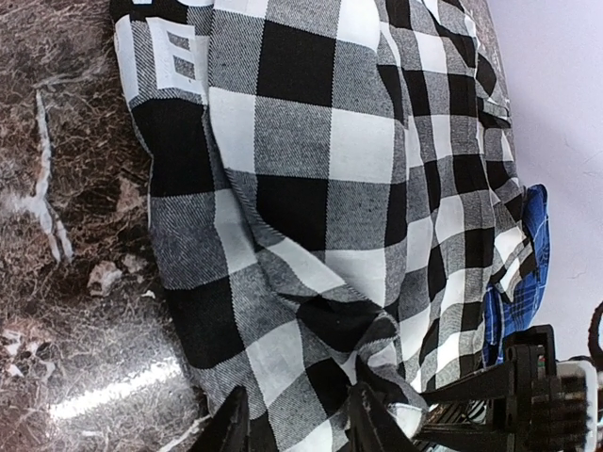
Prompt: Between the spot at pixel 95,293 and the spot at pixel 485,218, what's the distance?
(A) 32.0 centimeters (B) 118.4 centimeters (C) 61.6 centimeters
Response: A

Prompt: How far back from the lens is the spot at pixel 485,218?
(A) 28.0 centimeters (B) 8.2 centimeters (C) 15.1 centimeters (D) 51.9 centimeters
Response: A

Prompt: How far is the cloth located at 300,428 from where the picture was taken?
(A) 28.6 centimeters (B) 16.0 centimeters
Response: B

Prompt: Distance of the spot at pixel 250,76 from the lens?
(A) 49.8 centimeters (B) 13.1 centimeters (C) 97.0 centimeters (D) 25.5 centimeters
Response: B

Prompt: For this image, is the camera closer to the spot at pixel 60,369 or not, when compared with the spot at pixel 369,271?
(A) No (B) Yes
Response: B

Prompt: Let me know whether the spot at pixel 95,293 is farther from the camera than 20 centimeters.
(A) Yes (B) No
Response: B

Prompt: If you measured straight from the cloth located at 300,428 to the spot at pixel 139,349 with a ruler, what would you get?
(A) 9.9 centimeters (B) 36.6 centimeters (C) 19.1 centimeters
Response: A

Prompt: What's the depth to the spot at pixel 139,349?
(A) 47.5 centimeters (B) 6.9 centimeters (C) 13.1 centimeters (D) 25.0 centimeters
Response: C

